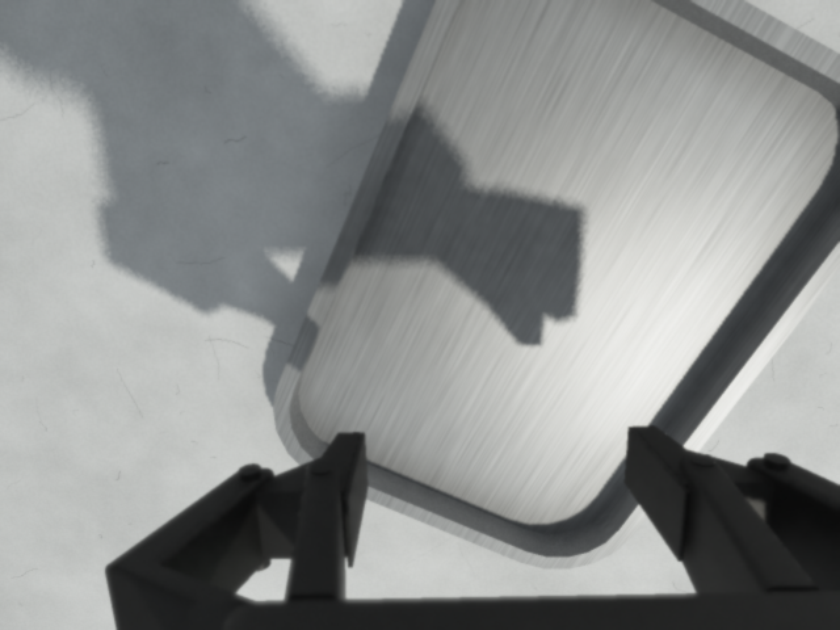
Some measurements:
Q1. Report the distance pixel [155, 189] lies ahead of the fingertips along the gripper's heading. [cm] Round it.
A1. 5

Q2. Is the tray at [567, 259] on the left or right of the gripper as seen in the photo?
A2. right

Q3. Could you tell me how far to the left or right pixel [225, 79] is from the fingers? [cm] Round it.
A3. 8 to the left

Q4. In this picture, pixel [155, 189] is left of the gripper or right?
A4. left

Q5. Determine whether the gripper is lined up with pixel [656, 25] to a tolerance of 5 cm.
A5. No.

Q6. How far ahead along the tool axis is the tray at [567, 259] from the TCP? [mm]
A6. 40

